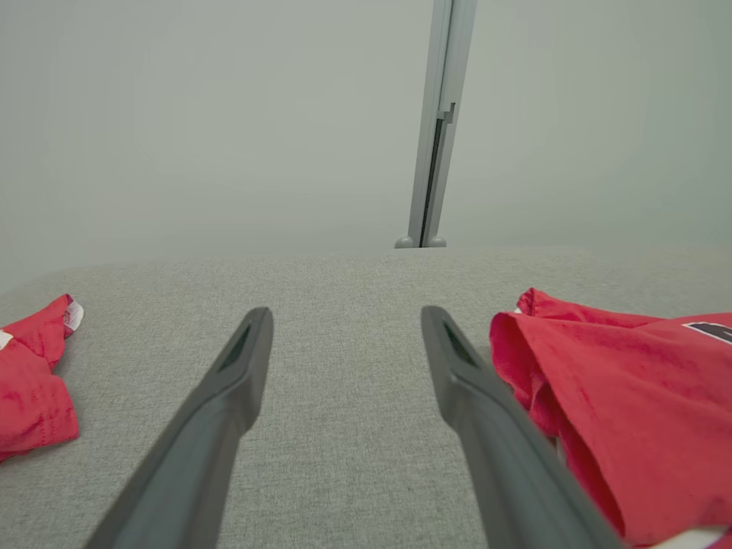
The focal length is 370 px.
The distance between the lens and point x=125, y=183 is 0.680 m.
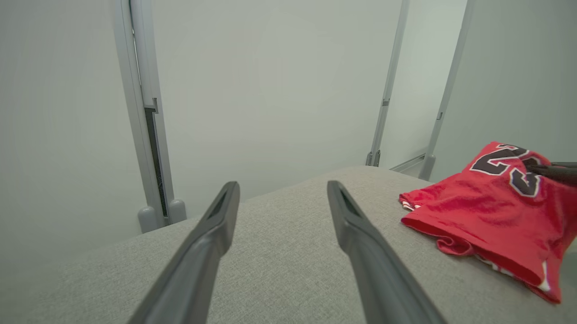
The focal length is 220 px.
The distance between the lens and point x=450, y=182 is 0.344 m.
